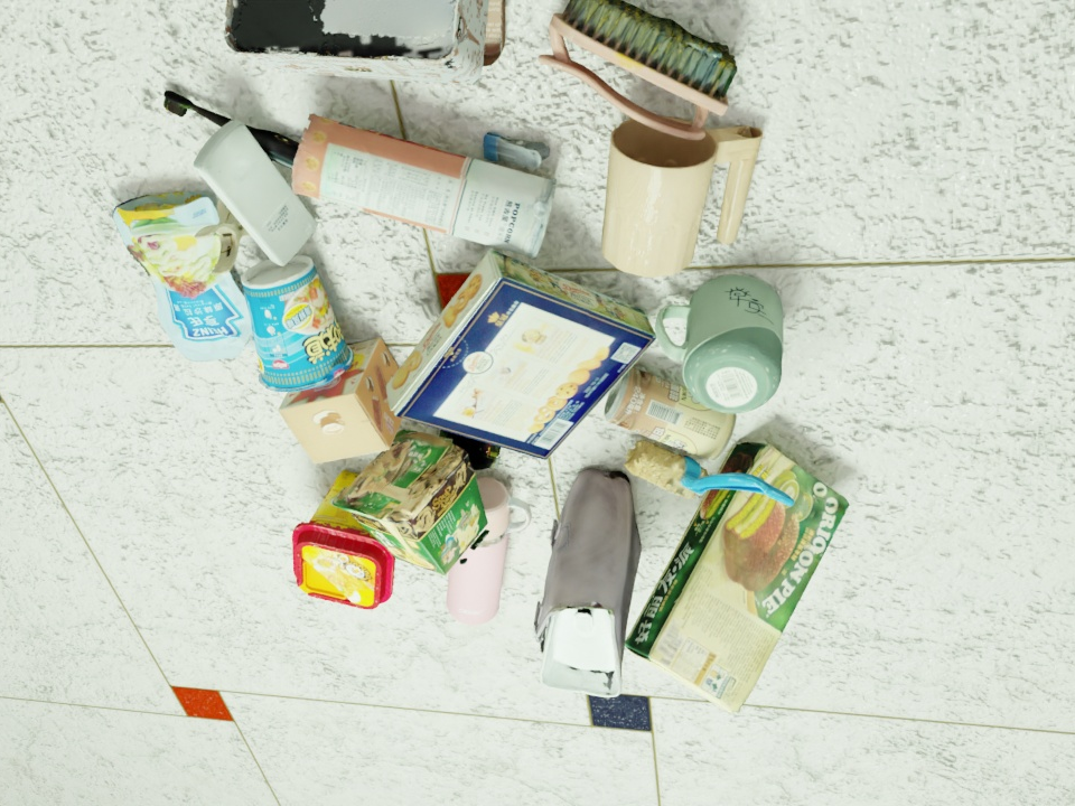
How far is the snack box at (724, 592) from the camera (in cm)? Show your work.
Opposite edges: (796, 462), (679, 680)
Physical size parallel to the image plane ≈ 24.1 cm
Apparent size = √((796 − 679)² + (680 − 462)²) = 247 px
Focal length ≈ 1030 px
Depth = focal length × physical size / apparent size = 1030 × 24.1 / 247 = 100.5 cm
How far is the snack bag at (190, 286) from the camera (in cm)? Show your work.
Opposite edges: (160, 193), (212, 360)
Physical size parallel to the image plane ≈ 17.5 cm
Apparent size = √((212 − 160)² + (360 − 193)²) = 175 px
Depth = focal length × physical size / apparent size = 1030 × 17.5 / 175 = 103.0 cm
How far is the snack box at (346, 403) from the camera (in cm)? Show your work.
Opposite edges: (295, 437), (398, 365)
Physical size parallel to the image plane ≈ 12.9 cm
Apparent size = √((398 − 295)² + (437 − 365)²) = 126 px
Depth = focal length × physical size / apparent size = 1030 × 12.9 / 126 = 105.5 cm
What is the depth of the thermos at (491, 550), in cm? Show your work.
Opposite edges: (505, 484), (462, 622)
Physical size parallel to the image plane ≈ 16.7 cm
Apparent size = √((505 − 462)² + (622 − 484)²) = 145 px
Depth = focal length × physical size / apparent size = 1030 × 16.7 / 145 = 118.6 cm
